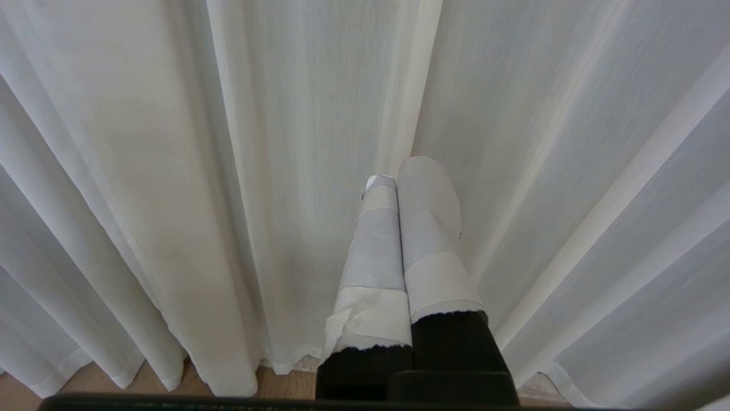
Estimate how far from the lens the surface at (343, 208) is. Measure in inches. 35.7 in.
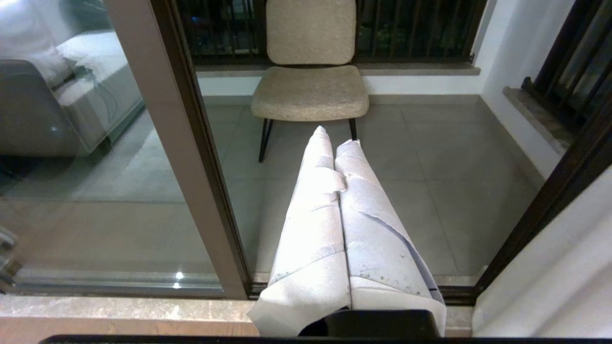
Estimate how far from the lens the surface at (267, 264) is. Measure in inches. 50.8 in.
